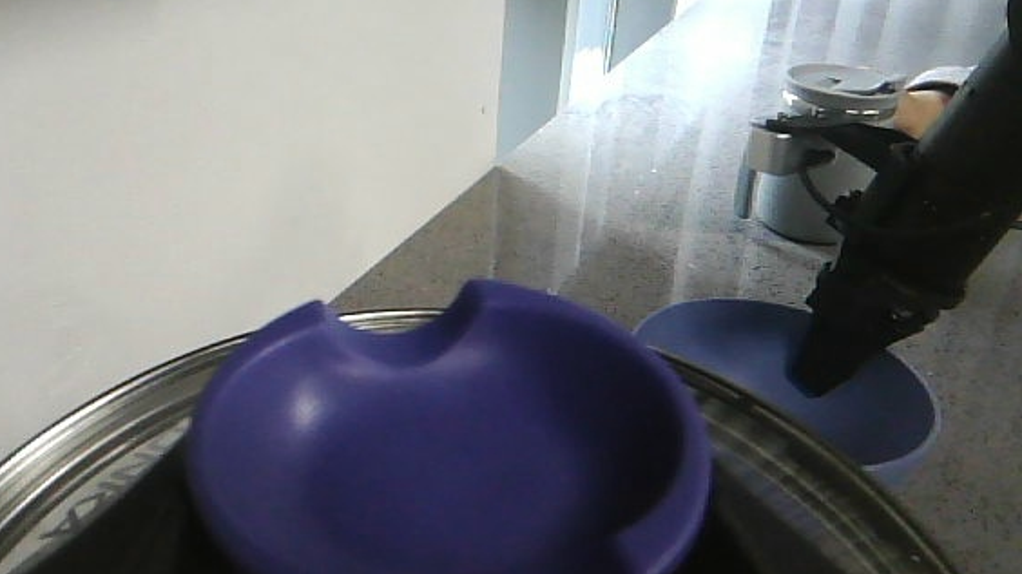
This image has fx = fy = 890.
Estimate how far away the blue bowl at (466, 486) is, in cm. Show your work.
Actual size ≈ 6.1 cm
Opposite edges: (210, 383), (691, 543)
Size in the image = √((691 − 210)² + (543 − 383)²) = 507 px
Depth = focal length × actual size / size in the image = 890 × 6.1 / 507 = 10.7 cm
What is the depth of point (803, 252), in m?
0.71
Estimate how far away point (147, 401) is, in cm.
17.8
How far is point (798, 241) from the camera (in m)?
0.73
